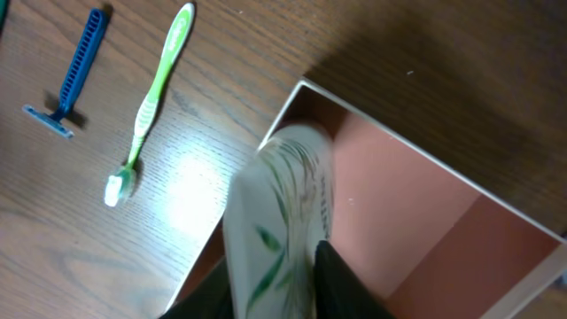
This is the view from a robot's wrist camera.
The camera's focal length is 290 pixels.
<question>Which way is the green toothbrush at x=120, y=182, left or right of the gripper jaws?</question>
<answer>left</answer>
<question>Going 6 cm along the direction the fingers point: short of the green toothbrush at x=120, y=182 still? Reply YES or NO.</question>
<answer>YES</answer>
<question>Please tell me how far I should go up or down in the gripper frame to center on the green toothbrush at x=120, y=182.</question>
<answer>5.5 cm down</answer>
